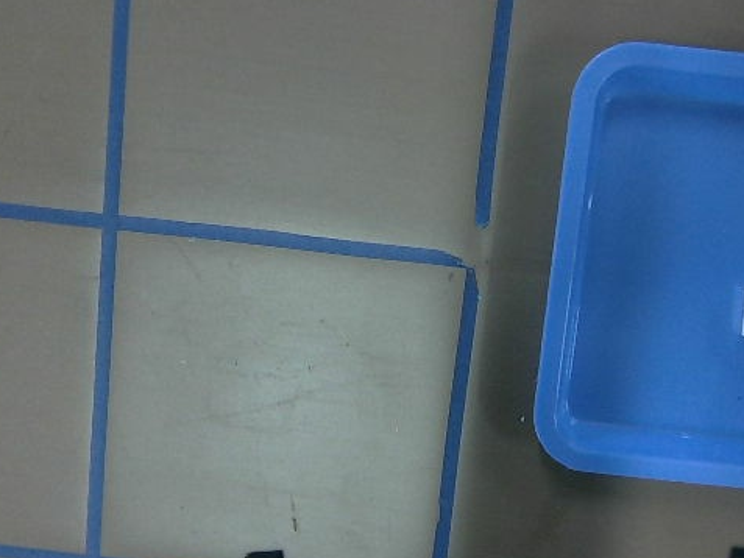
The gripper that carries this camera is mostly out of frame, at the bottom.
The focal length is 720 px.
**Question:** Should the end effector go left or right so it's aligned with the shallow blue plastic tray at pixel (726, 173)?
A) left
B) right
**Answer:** B)

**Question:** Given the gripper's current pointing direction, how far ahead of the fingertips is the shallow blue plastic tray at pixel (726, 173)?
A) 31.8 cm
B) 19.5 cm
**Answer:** A)

